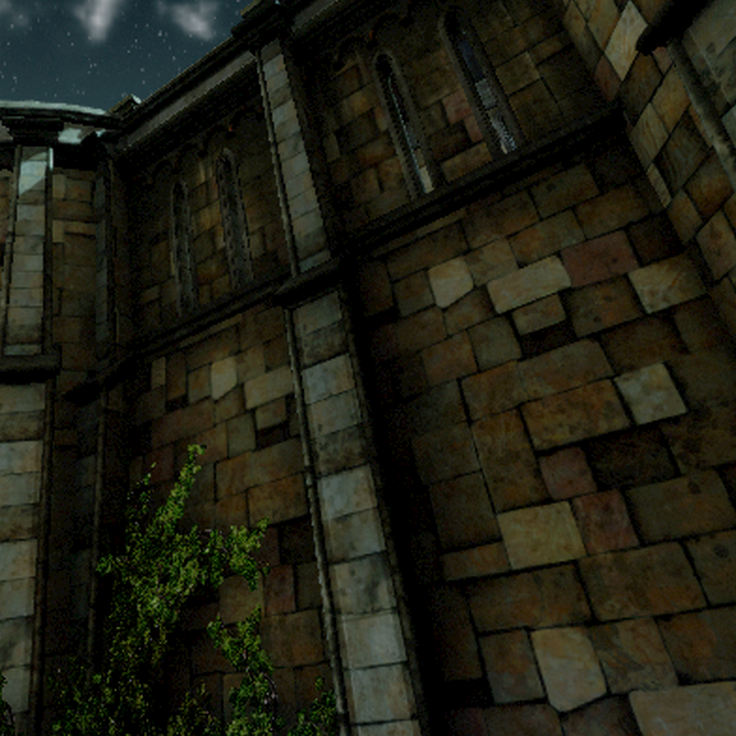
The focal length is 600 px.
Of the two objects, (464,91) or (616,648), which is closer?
(616,648)

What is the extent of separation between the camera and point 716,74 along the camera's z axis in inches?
164

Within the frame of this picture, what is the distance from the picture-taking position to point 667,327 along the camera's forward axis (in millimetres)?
5356

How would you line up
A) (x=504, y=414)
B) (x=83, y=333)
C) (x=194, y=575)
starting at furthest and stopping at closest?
(x=83, y=333), (x=194, y=575), (x=504, y=414)

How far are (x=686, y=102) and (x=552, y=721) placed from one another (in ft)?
16.1

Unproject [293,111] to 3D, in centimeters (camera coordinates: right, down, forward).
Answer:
(-101, -343, 766)

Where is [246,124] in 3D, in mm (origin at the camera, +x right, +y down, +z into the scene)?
(-1859, -3715, 8665)

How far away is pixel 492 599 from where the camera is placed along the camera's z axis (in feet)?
17.3

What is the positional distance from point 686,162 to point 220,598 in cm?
601

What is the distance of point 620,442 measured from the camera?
524 cm

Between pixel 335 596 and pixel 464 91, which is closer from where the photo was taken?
pixel 335 596

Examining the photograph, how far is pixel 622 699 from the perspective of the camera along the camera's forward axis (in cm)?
473

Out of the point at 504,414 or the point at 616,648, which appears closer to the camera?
the point at 616,648

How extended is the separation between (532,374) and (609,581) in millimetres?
1727

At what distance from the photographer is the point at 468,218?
658 centimetres

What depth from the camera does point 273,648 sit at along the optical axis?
19.7 feet

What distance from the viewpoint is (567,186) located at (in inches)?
243

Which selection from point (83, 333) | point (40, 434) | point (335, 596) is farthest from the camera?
point (83, 333)

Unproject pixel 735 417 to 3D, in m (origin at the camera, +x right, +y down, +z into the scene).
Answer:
(2.65, 0.33, 4.96)

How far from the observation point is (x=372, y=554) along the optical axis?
17.4 ft

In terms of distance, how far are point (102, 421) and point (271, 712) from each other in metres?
3.91

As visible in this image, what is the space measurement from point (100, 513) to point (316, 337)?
3.42 m

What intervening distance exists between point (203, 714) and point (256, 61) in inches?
320
